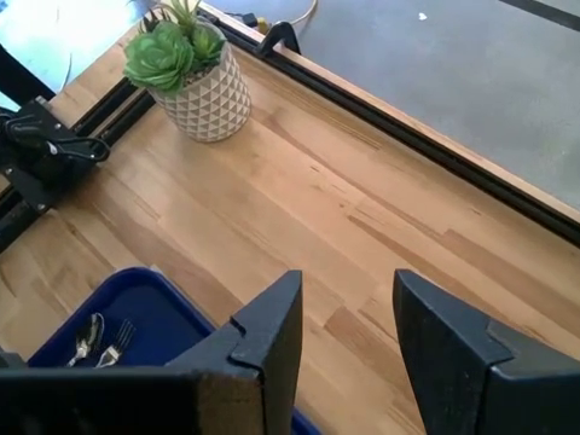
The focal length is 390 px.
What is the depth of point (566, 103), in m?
1.493
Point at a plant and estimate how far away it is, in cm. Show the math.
Location: (175, 48)
Edge pixels: (129, 78), (201, 25)
Size in the image = √((201 − 129)² + (78 − 25)²) = 89 px
True size ≈ 12.0 cm
Distance = focal length × true size / size in the image = 390 × 12.0 / 89 = 52.6 cm
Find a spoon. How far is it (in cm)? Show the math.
Location: (88, 334)
Edge pixels: (81, 359), (95, 313)
Size in the image = √((95 − 81)² + (359 − 313)²) = 48 px
True size ≈ 6.3 cm
Distance = focal length × true size / size in the image = 390 × 6.3 / 48 = 51.2 cm
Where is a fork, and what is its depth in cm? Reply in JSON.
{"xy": [112, 352], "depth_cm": 52.4}
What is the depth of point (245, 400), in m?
0.049
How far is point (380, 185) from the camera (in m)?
0.558
